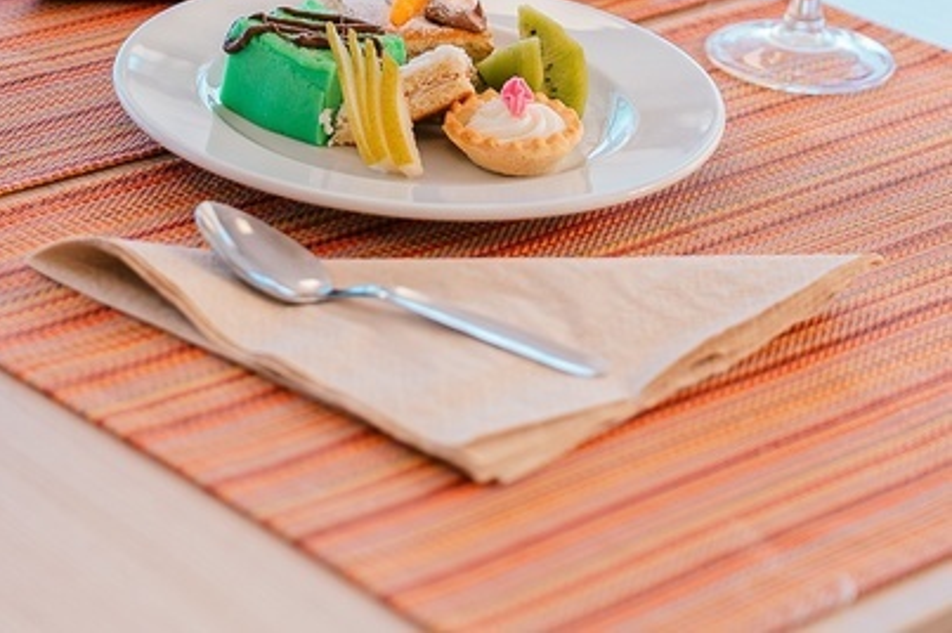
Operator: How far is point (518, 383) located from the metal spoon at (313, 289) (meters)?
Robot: 0.076m
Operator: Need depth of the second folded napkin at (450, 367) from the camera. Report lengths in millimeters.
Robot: 1059mm
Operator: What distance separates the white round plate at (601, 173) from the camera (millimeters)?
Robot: 1175mm
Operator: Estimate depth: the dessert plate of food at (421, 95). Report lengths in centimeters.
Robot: 118.1cm
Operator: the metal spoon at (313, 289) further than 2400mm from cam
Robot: No
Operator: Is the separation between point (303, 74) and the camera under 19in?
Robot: No
